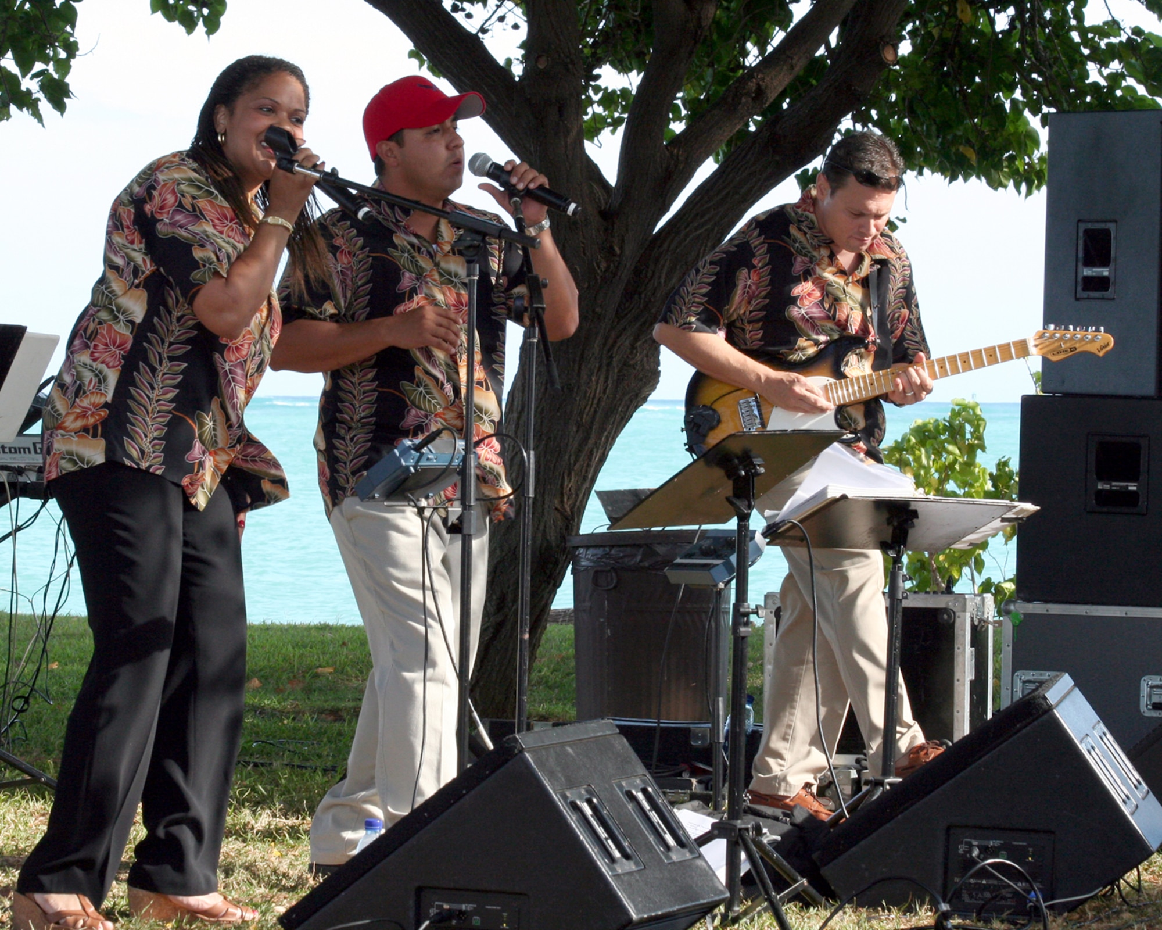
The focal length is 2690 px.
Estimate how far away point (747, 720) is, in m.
8.867
